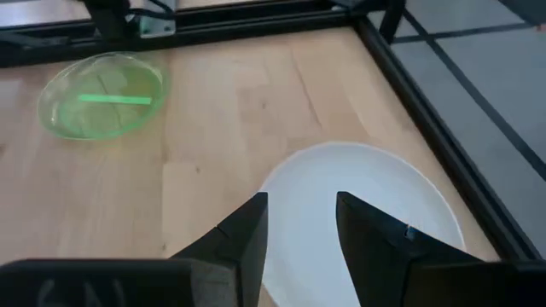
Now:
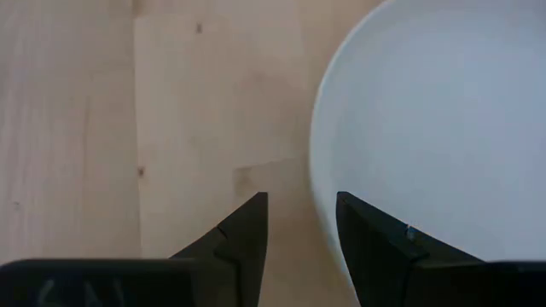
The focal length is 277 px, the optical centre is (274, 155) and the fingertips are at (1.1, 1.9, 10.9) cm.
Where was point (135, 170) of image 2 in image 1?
[160, 245]
